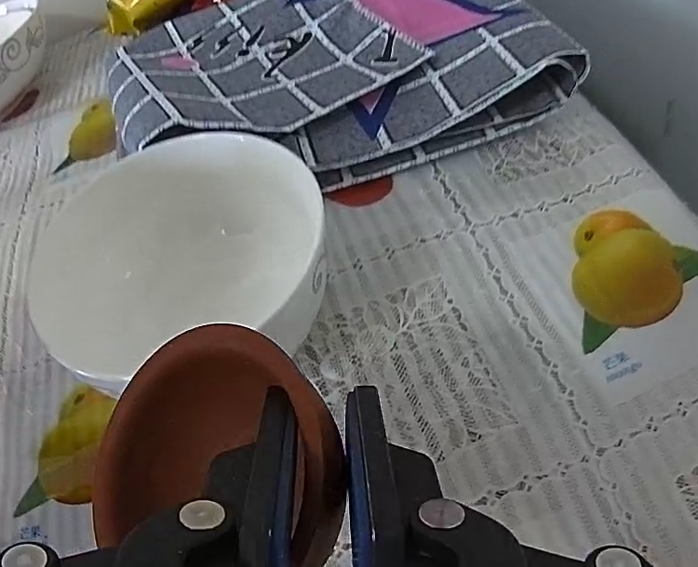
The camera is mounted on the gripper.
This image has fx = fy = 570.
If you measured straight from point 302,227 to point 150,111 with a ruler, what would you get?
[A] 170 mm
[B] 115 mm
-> [B]
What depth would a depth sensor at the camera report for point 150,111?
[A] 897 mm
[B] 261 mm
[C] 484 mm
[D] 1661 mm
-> [B]
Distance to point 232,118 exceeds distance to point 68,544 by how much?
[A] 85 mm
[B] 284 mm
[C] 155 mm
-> [A]
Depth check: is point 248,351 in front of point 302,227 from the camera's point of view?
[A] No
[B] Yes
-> [B]
